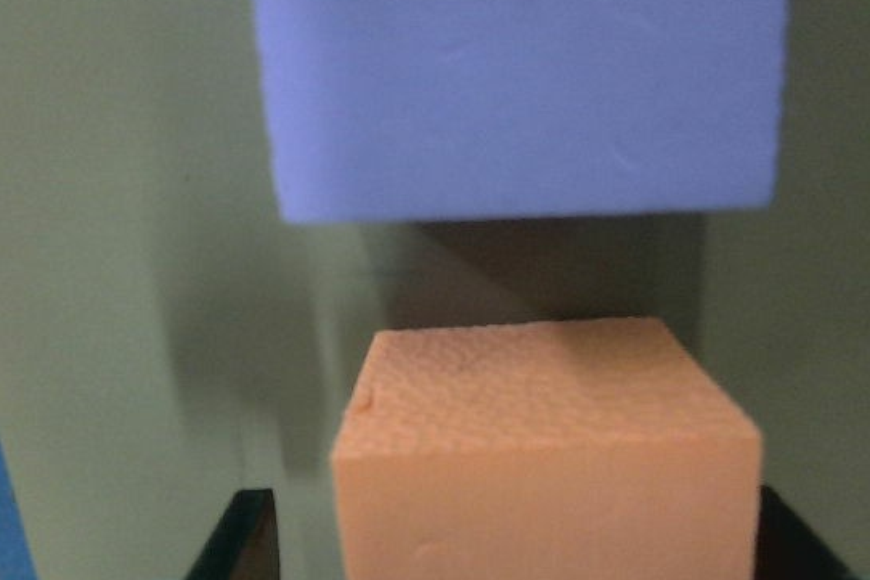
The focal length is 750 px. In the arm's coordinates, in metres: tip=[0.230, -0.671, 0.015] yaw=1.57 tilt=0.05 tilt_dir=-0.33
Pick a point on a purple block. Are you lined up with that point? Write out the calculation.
Purple block: pixel (524, 76)
Spot straight below the gripper: (502, 503)
Gap right in the picture: about 0.001 m
Gap up in the picture: about 0.083 m
Picture right, in the arm's axes = (cos(yaw), sin(yaw)) = (cos(1.57), sin(1.57)) = (0.001, 1.000)
Picture up, in the arm's axes = (-sin(yaw), cos(yaw)) = (-1.000, 0.001)
Move = gap right * picture right + gap up * picture up = 0.001 * (0.001, 1.000) + 0.083 * (-1.000, 0.001) = (-0.083, 0.001) m
Target = tip + move = (0.230, -0.671) + (-0.083, 0.001) = (0.147, -0.670) m
Distance to move = sqrt((-0.083)^2 + 0.001^2) = 0.083 m
Lined up (within 0.02 m)? 0.083 >= 0.02, so no
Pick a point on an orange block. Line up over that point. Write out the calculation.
Orange block: pixel (546, 486)
Spot straight below the gripper: (502, 503)
Gap right in the picture: about 0.005 m
Gap up in the picture: about 0.028 m
Picture right, in the arm's axes = (cos(yaw), sin(yaw)) = (cos(1.57), sin(1.57)) = (0.001, 1.000)
Picture up, in the arm's axes = (-sin(yaw), cos(yaw)) = (-1.000, 0.001)
Move = gap right * picture right + gap up * picture up = 0.005 * (0.001, 1.000) + 0.028 * (-1.000, 0.001) = (-0.028, 0.005) m
Target = tip + move = (0.230, -0.671) + (-0.028, 0.005) = (0.202, -0.666) m
Distance to move = sqrt((-0.028)^2 + 0.005^2) = 0.028 m
Lined up before moving (within 0.02 m)? 0.028 >= 0.02, so no
